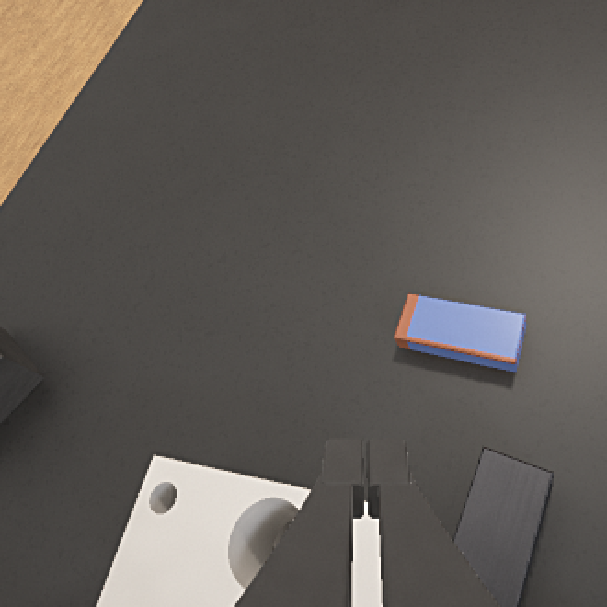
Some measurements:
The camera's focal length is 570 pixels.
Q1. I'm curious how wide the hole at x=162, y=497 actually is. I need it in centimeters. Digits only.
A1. 1.3

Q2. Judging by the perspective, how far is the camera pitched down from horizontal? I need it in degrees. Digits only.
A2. 55

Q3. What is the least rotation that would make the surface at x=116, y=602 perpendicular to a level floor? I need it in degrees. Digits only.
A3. 90

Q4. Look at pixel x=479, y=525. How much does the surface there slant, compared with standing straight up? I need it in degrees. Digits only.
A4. 90

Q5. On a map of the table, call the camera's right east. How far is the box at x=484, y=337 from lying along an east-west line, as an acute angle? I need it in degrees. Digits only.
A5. 22

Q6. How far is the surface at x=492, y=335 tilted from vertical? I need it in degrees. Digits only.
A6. 90

